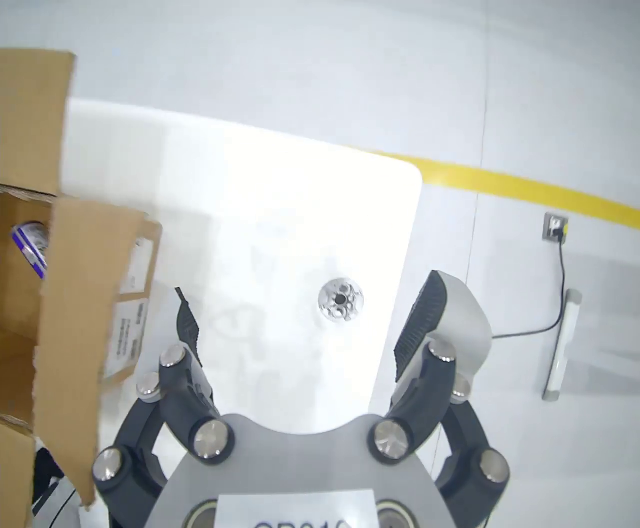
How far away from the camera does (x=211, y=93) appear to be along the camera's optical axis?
92.4 cm

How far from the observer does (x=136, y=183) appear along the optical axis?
0.35 meters

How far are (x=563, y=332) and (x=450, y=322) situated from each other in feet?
4.31

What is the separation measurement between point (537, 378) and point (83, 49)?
2.35 m

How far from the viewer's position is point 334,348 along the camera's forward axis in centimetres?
36.1

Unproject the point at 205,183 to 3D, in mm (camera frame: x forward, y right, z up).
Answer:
(351, -154, 122)

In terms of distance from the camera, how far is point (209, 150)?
1.139 ft

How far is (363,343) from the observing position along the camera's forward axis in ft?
1.18

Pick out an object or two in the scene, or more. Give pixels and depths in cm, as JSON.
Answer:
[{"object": "small round metal disc", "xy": [340, 300], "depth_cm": 30.2}]

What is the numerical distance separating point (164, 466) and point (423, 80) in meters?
1.43

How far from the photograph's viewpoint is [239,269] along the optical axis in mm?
358

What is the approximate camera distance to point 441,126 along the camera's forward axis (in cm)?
94.7

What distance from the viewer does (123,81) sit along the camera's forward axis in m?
0.91

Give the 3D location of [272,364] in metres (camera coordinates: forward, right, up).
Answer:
(0.363, -0.056, -0.144)

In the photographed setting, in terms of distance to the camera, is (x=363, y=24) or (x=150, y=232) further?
(x=363, y=24)

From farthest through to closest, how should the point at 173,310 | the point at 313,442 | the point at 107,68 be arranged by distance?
the point at 107,68 > the point at 173,310 > the point at 313,442

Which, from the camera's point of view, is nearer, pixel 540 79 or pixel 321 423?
pixel 321 423

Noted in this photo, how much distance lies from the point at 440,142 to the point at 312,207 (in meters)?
0.90
